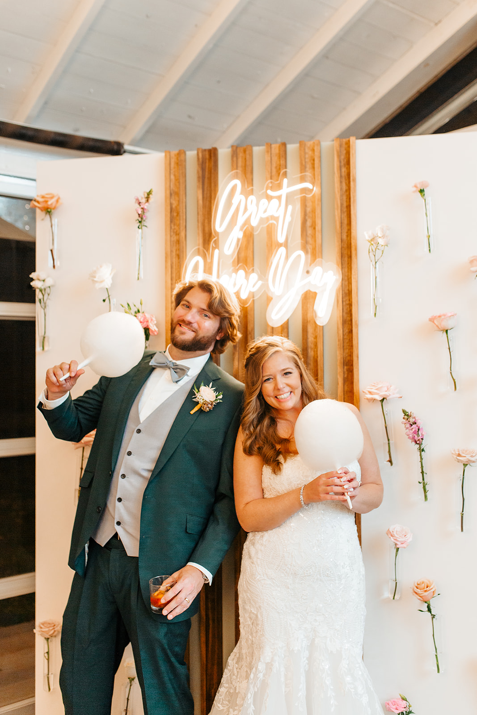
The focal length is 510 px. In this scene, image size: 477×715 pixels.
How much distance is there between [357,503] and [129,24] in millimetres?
2622

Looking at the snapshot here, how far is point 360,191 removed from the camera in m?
2.53

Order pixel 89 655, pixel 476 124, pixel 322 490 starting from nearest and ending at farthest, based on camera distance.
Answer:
pixel 322 490 < pixel 89 655 < pixel 476 124

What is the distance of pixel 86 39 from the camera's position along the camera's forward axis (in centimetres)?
275

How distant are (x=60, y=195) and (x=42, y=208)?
0.13 metres

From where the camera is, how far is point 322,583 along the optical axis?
6.39 feet

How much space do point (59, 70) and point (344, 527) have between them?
2.74m

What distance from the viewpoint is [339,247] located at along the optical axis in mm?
2521

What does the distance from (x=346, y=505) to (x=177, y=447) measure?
0.71 metres

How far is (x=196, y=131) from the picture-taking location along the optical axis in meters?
3.46

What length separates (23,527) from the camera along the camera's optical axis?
123 inches

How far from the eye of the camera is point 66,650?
2162 millimetres

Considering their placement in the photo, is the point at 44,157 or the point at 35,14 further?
the point at 44,157

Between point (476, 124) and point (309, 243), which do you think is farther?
point (476, 124)

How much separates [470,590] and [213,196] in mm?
2250

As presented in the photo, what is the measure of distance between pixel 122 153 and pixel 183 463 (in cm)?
215

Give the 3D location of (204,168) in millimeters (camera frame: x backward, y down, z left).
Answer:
(-2689, -989, 177)

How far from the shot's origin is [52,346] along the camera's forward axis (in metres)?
2.75

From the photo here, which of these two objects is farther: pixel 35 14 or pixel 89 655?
pixel 35 14

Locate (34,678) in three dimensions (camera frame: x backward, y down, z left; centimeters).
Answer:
(-301, 188, 119)

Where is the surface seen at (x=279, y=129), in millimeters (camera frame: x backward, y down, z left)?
(-3523, -1559, -278)

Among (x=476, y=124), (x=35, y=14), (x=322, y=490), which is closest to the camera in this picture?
(x=322, y=490)

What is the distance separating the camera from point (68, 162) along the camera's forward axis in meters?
2.79
